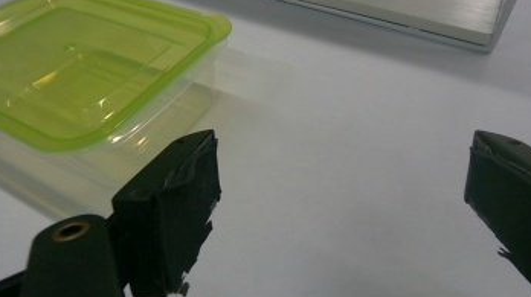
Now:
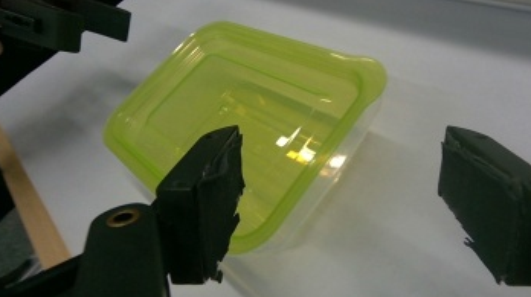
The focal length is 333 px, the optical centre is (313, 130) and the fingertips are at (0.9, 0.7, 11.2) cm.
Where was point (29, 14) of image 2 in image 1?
out of view
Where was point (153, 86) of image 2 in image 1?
out of view
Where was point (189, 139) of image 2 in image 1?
[23, 82]
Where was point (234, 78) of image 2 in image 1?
[82, 33]
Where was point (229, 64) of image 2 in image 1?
[80, 17]
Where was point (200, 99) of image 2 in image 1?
[42, 48]
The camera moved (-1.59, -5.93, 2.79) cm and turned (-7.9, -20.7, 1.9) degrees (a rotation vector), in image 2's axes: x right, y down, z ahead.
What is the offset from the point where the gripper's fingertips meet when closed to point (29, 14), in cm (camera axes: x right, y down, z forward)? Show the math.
In image 1: out of view, so can't triangulate
Depth by eye ≈ 22.0 cm
Right of the camera ≈ -19.0 cm
Down from the camera ≈ -7.8 cm
Offset = (right, down, depth) − fingertips = (-19.0, -7.8, 22.0) − (0.9, 0.7, 11.2) = (-19.9, -8.5, 10.8) cm
Between the fingers? no
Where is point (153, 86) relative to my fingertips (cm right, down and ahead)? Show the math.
In image 1: out of view, so can't triangulate
Depth by eye ≈ 21.8 cm
Right of the camera = (x − centre x) × depth ÷ focal length = (153 − 313) × 21.8 ÷ 333 = -10.5 cm
Down from the camera = (y − centre y) × depth ÷ focal length = (86 − 130) × 21.8 ÷ 333 = -2.9 cm
Offset = (right, down, depth) − fingertips = (-10.5, -2.9, 21.8) − (0.9, 0.7, 11.2) = (-11.4, -3.6, 10.6) cm
Between the fingers? no
